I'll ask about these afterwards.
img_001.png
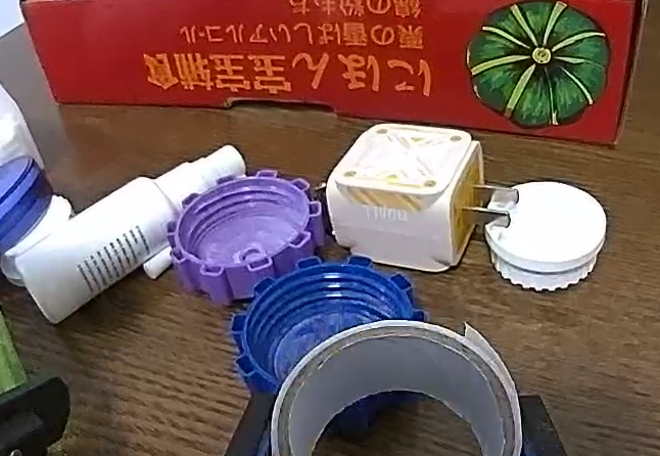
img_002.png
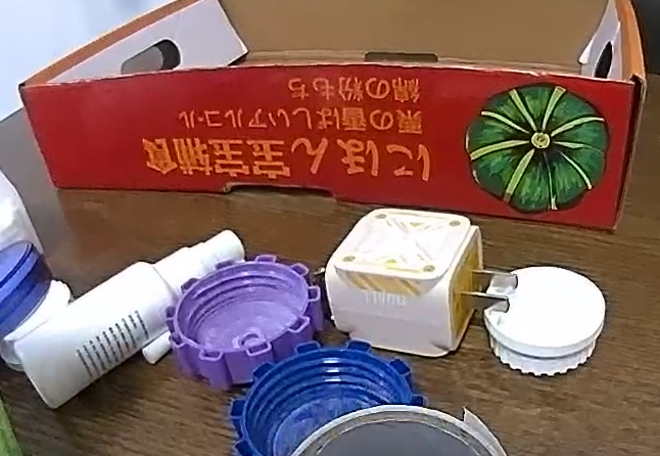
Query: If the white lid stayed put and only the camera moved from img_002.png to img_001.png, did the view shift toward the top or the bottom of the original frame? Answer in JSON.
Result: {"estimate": "the bottom"}
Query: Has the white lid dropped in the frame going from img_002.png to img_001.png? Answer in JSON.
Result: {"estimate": "no"}
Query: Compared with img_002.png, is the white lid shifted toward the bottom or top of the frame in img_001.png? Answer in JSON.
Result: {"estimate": "top"}
